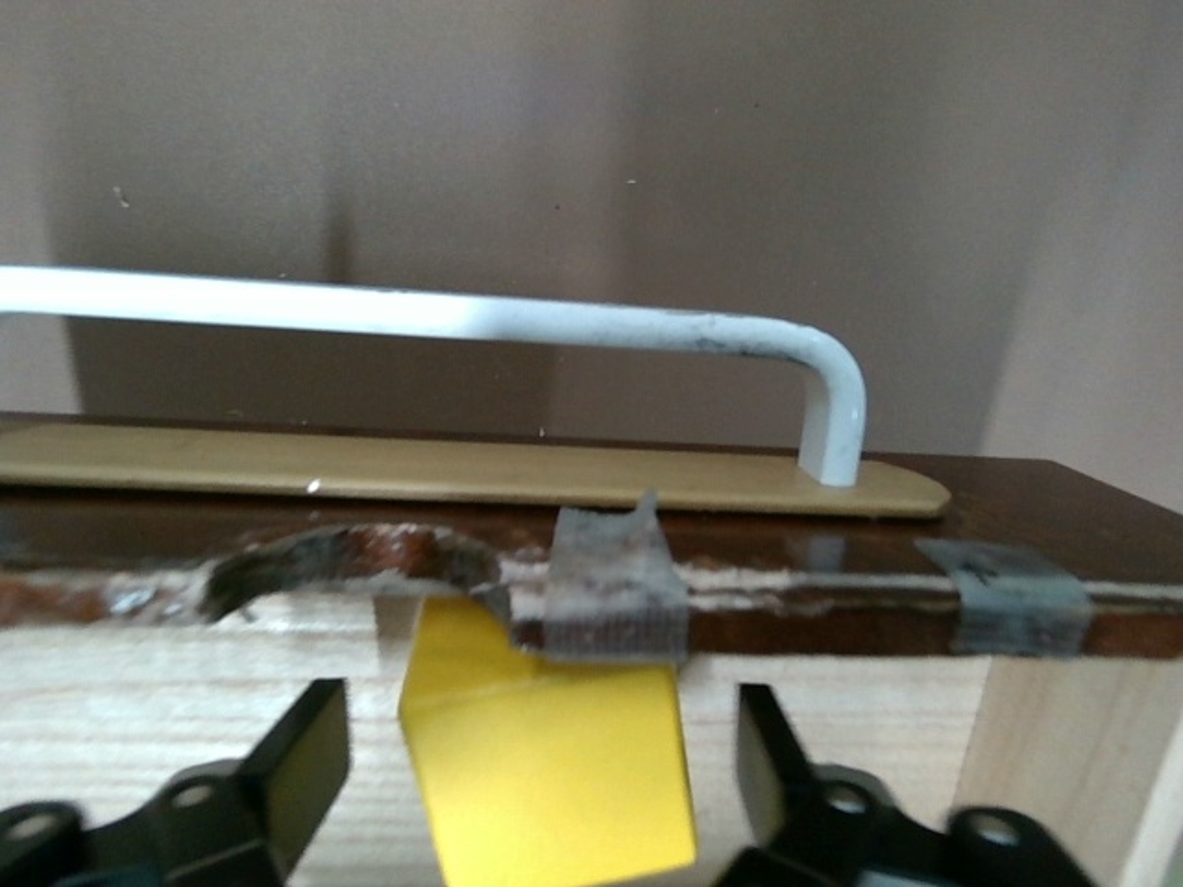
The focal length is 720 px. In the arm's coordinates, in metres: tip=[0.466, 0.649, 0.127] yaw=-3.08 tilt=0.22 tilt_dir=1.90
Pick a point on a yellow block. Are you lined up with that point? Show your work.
Yellow block: at (548, 765)
Spot straight below the gripper: (548, 706)
Error right in the image ~ -0.001 m
Error up in the image ~ 0.004 m
Image right, in the arm's axes = (cos(yaw), sin(yaw)) = (cos(-3.08), sin(-3.08)) = (-0.998, -0.062)
Image up, in the arm's axes = (-sin(yaw), cos(yaw)) = (0.062, -0.998)
Move = error right * image right + error up * image up = -0.001 * (-0.998, -0.062) + 0.004 * (0.062, -0.998) = (0.001, -0.004) m
Target = tip + move = (0.466, 0.649) + (0.001, -0.004) = (0.467, 0.645) m
Length of the move = sqrt(0.001**2 + (-0.004)**2) = 0.004 m
Lined up (within 0.02 m)? 0.004 < 0.02, so yes
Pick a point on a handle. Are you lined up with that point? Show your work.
Handle: at (30, 291)
Spot straight below the gripper: (548, 706)
Error right in the image ~ -0.077 m
Error up in the image ~ 0.097 m
Image right, in the arm's axes = (cos(yaw), sin(yaw)) = (cos(-3.08), sin(-3.08)) = (-0.998, -0.062)
Image up, in the arm's axes = (-sin(yaw), cos(yaw)) = (0.062, -0.998)
Move = error right * image right + error up * image up = -0.077 * (-0.998, -0.062) + 0.097 * (0.062, -0.998) = (0.083, -0.092) m
Target = tip + move = (0.466, 0.649) + (0.083, -0.092) = (0.549, 0.557) m
Length of the move = sqrt(0.083**2 + (-0.092)**2) = 0.124 m
Lined up (within 0.02 m)? 0.124 >= 0.02, so no
